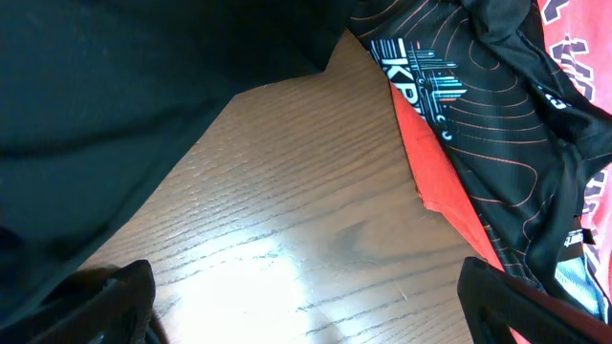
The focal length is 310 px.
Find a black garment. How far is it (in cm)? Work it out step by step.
Position in the image: (523, 133)
Edges: (454, 165), (574, 88)
Apparent span = √((574 - 454)² + (165 - 88)²) = 143 px
Physical span ≈ 9.9 cm
Distance from the camera = focal length · physical span / apparent span = 310 · 9.9 / 143 = 21.5 cm
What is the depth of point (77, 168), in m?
0.220
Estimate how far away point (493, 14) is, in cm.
19.3
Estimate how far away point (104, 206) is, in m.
0.227
